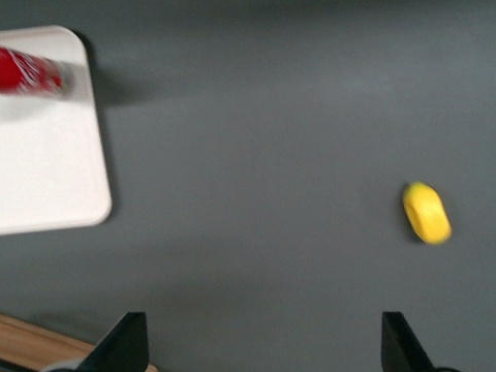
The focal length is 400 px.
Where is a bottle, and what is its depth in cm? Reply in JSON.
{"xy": [1, 69], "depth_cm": 40.1}
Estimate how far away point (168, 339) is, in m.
0.584
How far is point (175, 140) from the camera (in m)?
0.539
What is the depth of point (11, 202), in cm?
54.5
